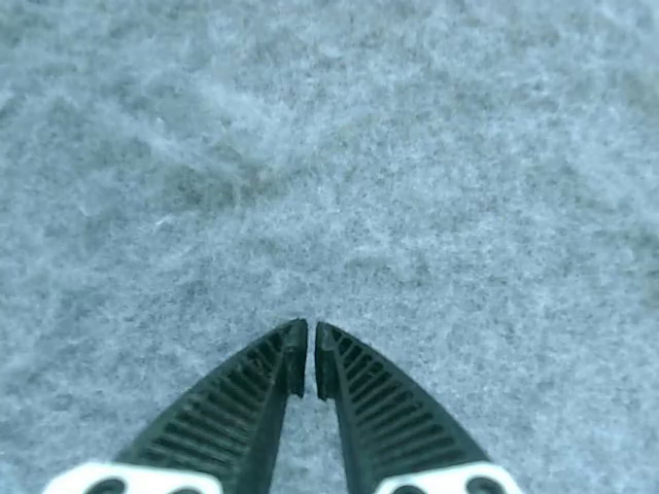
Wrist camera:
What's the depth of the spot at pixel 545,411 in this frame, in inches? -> Its depth is about 5.1 in.
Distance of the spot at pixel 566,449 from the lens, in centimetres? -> About 12.8 cm from the camera.
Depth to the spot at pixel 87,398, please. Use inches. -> I'd say 5.3 in.
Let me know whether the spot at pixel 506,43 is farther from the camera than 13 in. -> Nope.
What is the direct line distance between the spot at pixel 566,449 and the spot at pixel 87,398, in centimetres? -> It comes to 13.6 cm.
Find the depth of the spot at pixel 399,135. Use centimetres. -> The camera is 14.2 cm from the spot at pixel 399,135.
